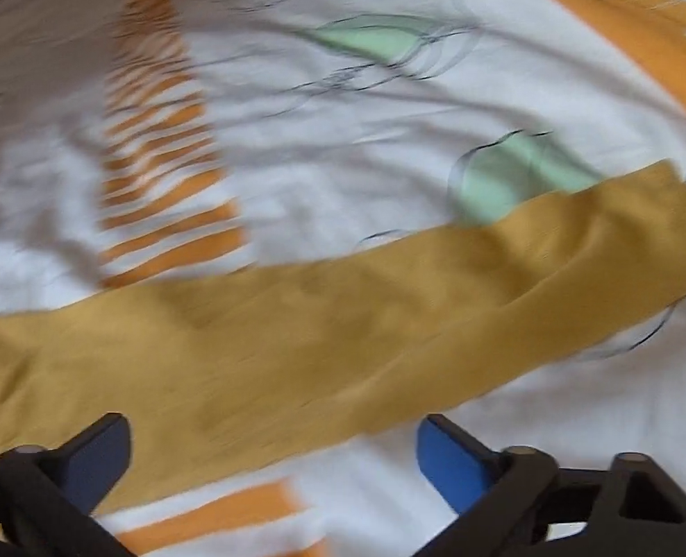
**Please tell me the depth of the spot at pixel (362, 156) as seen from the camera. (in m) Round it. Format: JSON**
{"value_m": 0.32}

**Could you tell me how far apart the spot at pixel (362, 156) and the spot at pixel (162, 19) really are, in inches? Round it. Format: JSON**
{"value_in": 18}

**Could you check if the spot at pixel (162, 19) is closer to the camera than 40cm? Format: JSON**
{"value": false}

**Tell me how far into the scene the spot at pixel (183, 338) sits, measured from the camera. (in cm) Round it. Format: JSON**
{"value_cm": 26}

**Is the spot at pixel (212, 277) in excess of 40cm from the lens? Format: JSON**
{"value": false}

